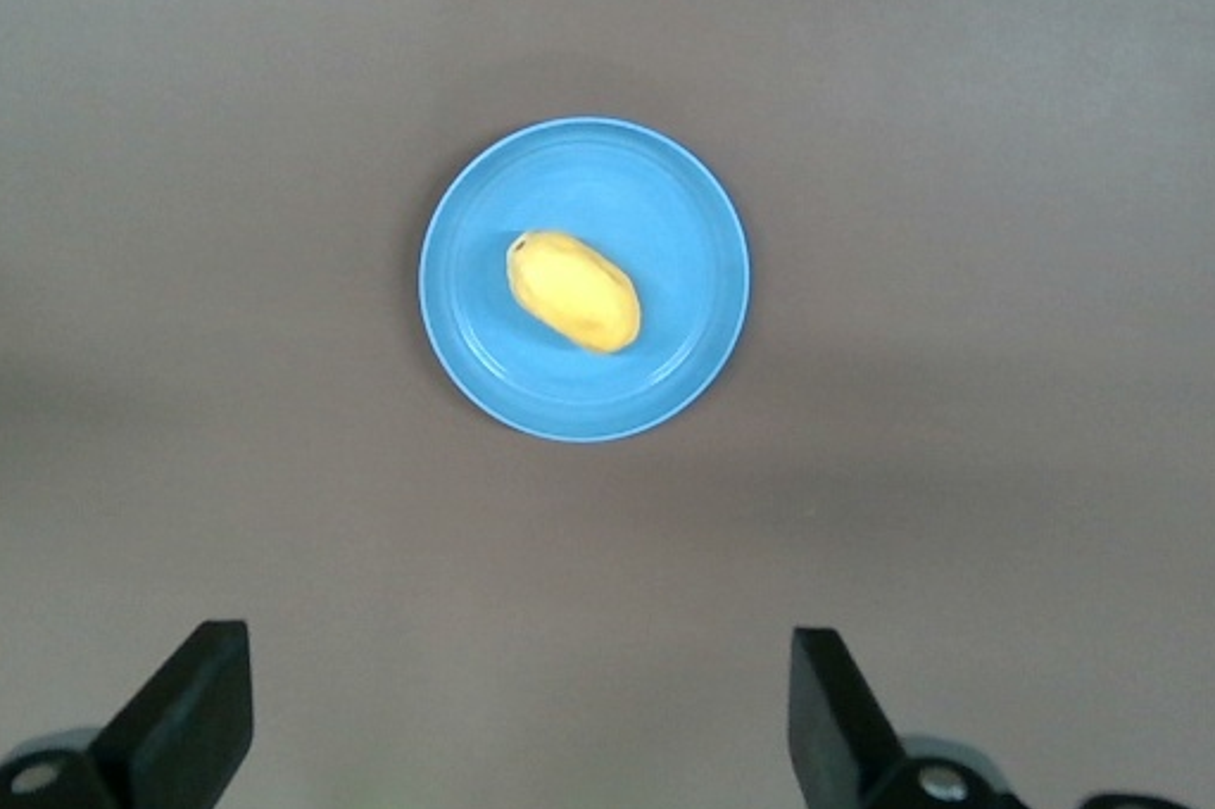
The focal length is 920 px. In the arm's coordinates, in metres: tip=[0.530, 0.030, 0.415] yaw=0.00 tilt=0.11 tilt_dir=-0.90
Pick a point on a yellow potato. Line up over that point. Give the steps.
Yellow potato: at (564, 284)
Where the gripper would land: (519, 290)
Offset right in the image ≈ 0.026 m
Offset up in the image ≈ 0.005 m
Image right, in the arm's axes = (cos(yaw), sin(yaw)) = (cos(0.00), sin(0.00)) = (1.000, 0.000)
Image up, in the arm's axes = (-sin(yaw), cos(yaw)) = (0.000, 1.000)
Move = offset right · image right + offset up · image up = 0.026 · (1.000, 0.000) + 0.005 · (0.000, 1.000) = (0.026, 0.005) m
Goal = tip + move = (0.530, 0.030) + (0.026, 0.005) = (0.556, 0.035) m
Distance to move = √(0.026² + 0.005²) = 0.026 m
Lined up to begin with (within 0.02 m)? 0.026 ≥ 0.02, so no
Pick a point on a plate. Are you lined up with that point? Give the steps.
Plate: at (600, 179)
Where the gripper would land: (519, 290)
Offset right in the image ≈ 0.051 m
Offset up in the image ≈ 0.059 m
Image right, in the arm's axes = (cos(yaw), sin(yaw)) = (cos(0.00), sin(0.00)) = (1.000, 0.000)
Image up, in the arm's axes = (-sin(yaw), cos(yaw)) = (0.000, 1.000)
Move = offset right · image right + offset up · image up = 0.051 · (1.000, 0.000) + 0.059 · (0.000, 1.000) = (0.051, 0.059) m
Goal = tip + move = (0.530, 0.030) + (0.051, 0.059) = (0.581, 0.089) m
Distance to move = √(0.051² + 0.059²) = 0.078 m
Lined up (within 0.02 m)? 0.078 ≥ 0.02, so no
